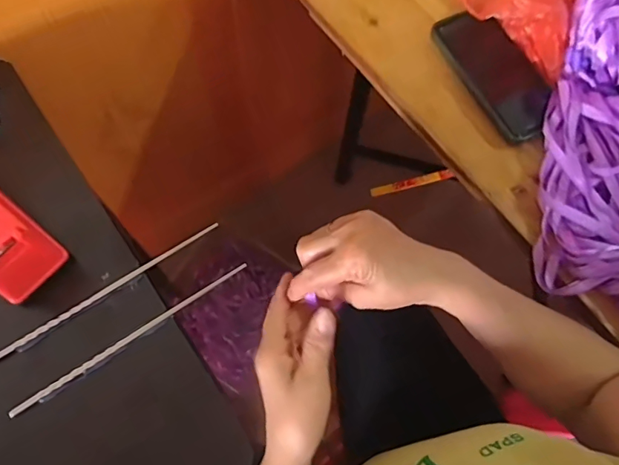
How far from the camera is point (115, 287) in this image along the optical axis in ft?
1.350

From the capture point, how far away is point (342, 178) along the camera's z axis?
133.8 centimetres

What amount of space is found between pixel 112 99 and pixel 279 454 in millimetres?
592

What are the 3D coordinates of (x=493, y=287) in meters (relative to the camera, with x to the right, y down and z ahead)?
(0.156, 0.048, 0.402)

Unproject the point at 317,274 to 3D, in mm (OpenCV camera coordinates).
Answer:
(6, 34, 368)

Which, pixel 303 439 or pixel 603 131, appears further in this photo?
pixel 603 131

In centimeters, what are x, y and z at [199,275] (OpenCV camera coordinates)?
(-25.9, 10.2, 108.9)

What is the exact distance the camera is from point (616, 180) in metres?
0.459

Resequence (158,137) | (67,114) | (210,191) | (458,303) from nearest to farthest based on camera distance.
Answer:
(458,303)
(67,114)
(158,137)
(210,191)

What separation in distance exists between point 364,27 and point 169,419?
18.15 inches

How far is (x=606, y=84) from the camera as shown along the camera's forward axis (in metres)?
0.492

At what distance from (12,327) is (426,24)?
53.2 centimetres

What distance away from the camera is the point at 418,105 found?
52.0 cm

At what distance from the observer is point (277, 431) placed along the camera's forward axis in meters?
0.357

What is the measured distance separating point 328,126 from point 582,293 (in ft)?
2.253

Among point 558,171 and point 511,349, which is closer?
point 511,349

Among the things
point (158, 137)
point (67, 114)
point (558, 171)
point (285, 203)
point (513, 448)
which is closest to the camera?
point (513, 448)

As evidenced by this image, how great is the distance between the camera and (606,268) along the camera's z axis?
1.431 feet

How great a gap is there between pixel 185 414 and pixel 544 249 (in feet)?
1.202

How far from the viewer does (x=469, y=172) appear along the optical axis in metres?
0.498

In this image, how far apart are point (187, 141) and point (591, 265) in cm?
69.8

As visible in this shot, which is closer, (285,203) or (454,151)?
(454,151)

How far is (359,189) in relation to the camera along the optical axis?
4.419 ft
